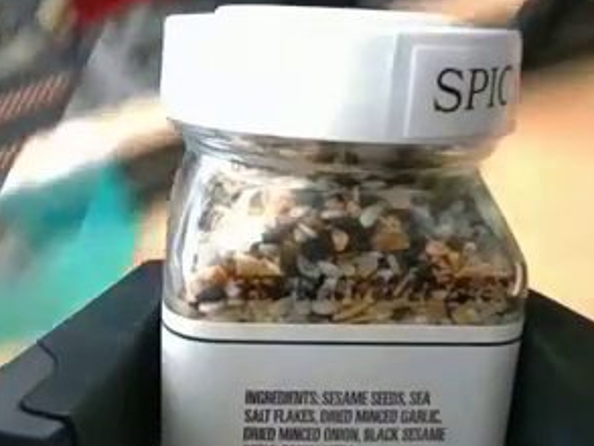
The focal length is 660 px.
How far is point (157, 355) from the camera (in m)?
0.080
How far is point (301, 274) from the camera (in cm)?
7.4
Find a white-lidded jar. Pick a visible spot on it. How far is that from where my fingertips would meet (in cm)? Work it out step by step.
Where the fingertips would meet: at (313, 297), depth ~ 11.0 cm
White-lidded jar: at (343, 294), depth ~ 7.4 cm
Forward = object depth - fingertip depth = 7.4 - 11.0 = -3.6 cm
Right of the fingertips ~ 0.0 cm
Down from the fingertips ~ -0.6 cm
Total distance = sqrt(forward**2 + right**2 + down**2) = sqrt((-3.6)**2 + 0.0**2 + (-0.6)**2) = 3.6 cm
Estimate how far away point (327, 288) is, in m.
0.074
